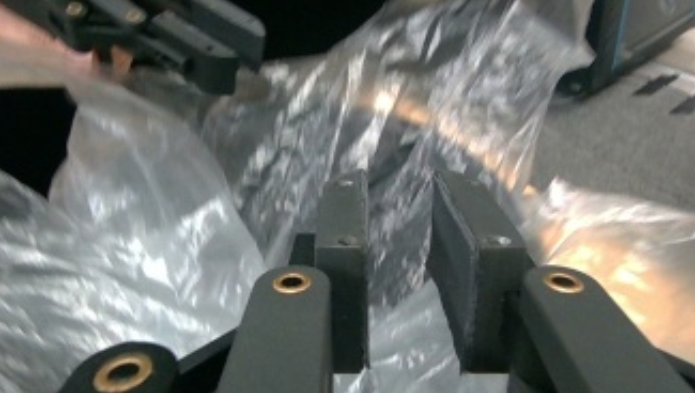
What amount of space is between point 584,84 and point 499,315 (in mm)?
1673

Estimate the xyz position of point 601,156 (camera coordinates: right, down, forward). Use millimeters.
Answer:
(775, -121, 1381)

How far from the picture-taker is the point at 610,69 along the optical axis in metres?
1.502

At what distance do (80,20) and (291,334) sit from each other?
192 mm

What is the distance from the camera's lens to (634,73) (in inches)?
63.00

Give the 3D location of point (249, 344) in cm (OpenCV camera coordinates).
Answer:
(-1.2, 1.8, 5.8)

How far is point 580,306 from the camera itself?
6.4 cm

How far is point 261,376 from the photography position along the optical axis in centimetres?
5.2

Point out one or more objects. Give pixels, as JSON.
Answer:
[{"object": "bag", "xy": [424, 139]}]

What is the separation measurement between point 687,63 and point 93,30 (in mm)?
1945

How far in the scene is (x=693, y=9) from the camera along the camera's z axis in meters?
1.580

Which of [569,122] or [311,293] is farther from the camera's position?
[569,122]

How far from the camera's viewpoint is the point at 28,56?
0.239 metres

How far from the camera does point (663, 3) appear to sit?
1.485 meters

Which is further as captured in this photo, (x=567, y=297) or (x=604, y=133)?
(x=604, y=133)

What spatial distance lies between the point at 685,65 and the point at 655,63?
9.2 centimetres

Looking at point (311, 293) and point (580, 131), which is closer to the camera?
point (311, 293)

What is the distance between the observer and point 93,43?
0.648ft
